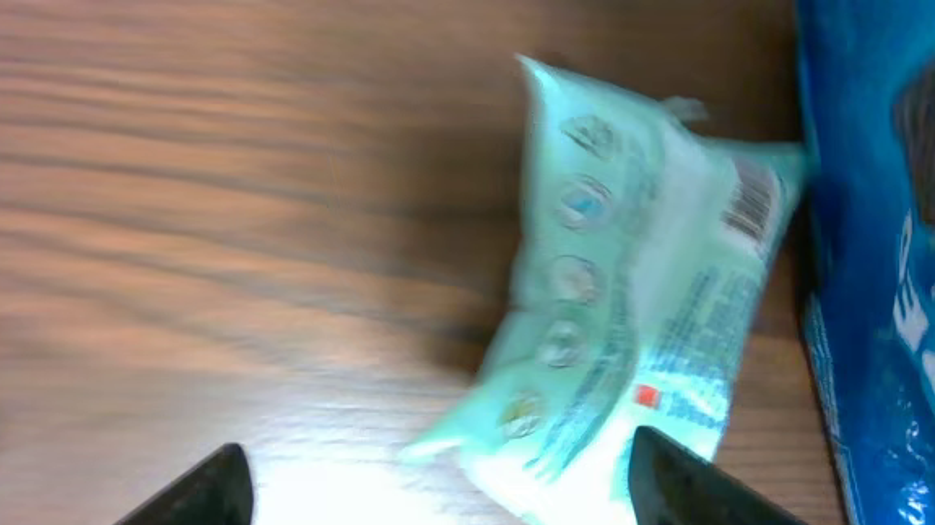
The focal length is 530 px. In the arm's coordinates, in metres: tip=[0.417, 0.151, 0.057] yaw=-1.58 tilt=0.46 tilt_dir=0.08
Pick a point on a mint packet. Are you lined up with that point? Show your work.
Mint packet: at (656, 210)
Going straight down, the gripper lands at: (435, 412)
Error right in the image ~ 0.054 m
Error up in the image ~ 0.057 m
Image right, in the arm's axes = (cos(yaw), sin(yaw)) = (cos(-1.58), sin(-1.58)) = (-0.009, -1.000)
Image up, in the arm's axes = (-sin(yaw), cos(yaw)) = (1.000, -0.009)
Move = error right * image right + error up * image up = 0.054 * (-0.009, -1.000) + 0.057 * (1.000, -0.009) = (0.057, -0.055) m
New position = tip + move = (0.417, 0.151) + (0.057, -0.055) = (0.474, 0.096) m
Length of the move = sqrt(0.057**2 + (-0.055)**2) = 0.079 m
Lined up (within 0.02 m)? 0.079 >= 0.02, so no
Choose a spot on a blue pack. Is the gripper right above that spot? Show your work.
Blue pack: at (877, 49)
Going straight down, the gripper lands at: (435, 412)
Error right in the image ~ 0.108 m
Error up in the image ~ 0.096 m
Image right, in the arm's axes = (cos(yaw), sin(yaw)) = (cos(-1.58), sin(-1.58)) = (-0.009, -1.000)
Image up, in the arm's axes = (-sin(yaw), cos(yaw)) = (1.000, -0.009)
Move = error right * image right + error up * image up = 0.108 * (-0.009, -1.000) + 0.096 * (1.000, -0.009) = (0.095, -0.109) m
New position = tip + move = (0.417, 0.151) + (0.095, -0.109) = (0.512, 0.042) m
Length of the move = sqrt(0.095**2 + (-0.109)**2) = 0.145 m
Lined up (within 0.02 m)? 0.145 >= 0.02, so no
